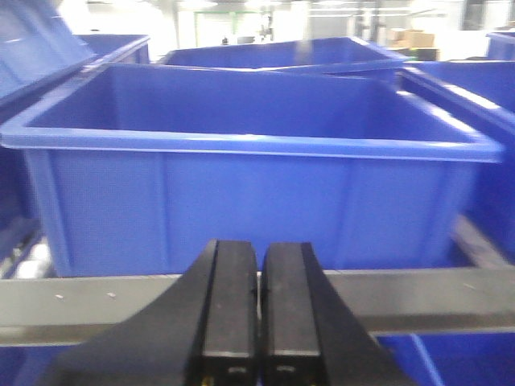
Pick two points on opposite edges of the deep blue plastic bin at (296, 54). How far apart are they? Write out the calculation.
Physical span ~ 54.8 cm
Edges: (169, 53), (405, 56)
Span in pixels = sqrt((405 - 169)**2 + (56 - 53)**2) = 236 px
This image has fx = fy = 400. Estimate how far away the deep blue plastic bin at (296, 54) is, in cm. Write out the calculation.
Depth = focal length * physical span / span in pixels = 400 * 54.8 / 236 = 92.9 cm
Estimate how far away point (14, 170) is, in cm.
50.4
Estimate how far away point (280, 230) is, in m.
0.43
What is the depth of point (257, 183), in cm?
40.0
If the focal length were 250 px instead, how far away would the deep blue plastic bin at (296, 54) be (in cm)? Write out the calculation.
Depth = focal length * physical span / span in pixels = 250 * 54.8 / 236 = 58.1 cm
